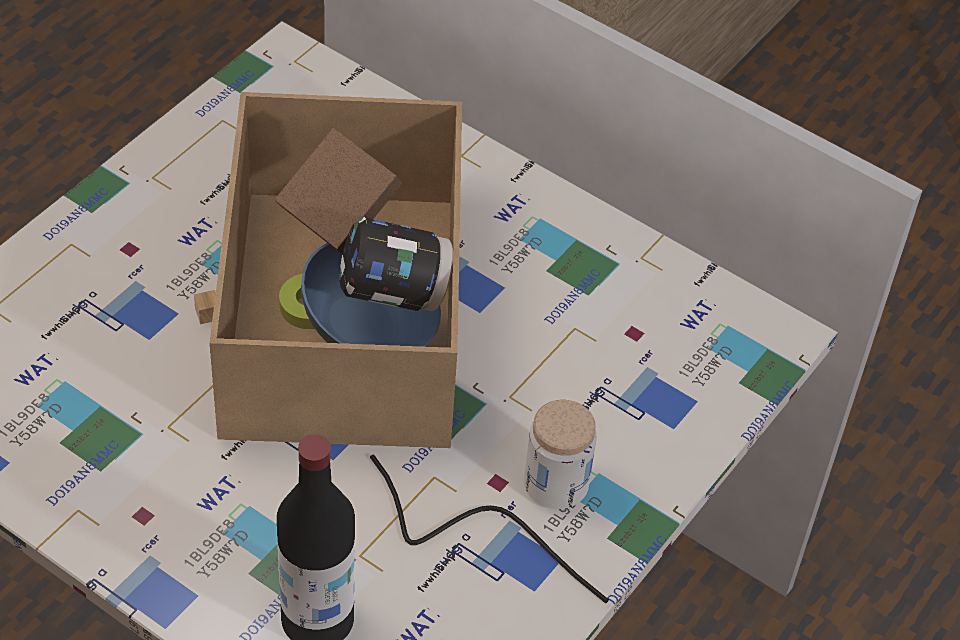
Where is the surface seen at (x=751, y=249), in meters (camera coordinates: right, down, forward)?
(0.346, -0.090, 2.501)

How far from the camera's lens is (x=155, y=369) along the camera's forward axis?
88.47 inches

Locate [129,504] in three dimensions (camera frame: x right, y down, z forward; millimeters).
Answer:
(-379, 200, 2127)

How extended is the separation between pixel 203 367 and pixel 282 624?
1.174ft

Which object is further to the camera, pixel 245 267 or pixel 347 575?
pixel 245 267

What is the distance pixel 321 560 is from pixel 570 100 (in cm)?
86.5

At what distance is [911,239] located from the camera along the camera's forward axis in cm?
341.9

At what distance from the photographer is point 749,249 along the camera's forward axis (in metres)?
2.503

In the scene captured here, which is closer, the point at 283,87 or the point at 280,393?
the point at 280,393

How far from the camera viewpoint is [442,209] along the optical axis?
2.427m

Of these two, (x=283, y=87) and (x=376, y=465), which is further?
(x=283, y=87)

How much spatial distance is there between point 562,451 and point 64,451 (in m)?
0.554

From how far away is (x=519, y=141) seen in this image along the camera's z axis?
8.706 ft

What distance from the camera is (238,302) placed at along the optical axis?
7.577 feet

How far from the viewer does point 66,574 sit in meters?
2.075

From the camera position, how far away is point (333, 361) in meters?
2.080
